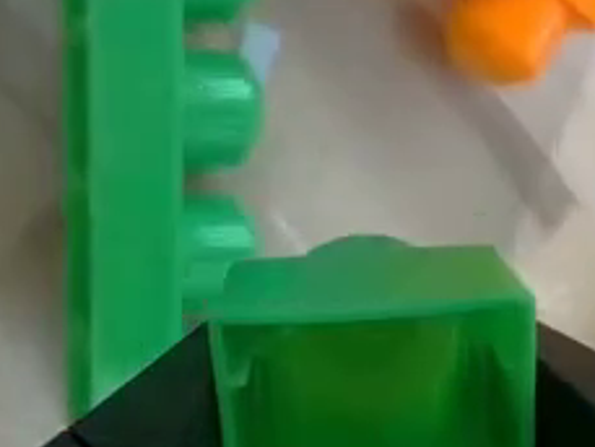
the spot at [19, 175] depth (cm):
20
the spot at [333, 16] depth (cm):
21
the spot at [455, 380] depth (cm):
9
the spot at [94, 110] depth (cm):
17
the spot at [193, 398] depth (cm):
8
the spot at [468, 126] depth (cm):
23
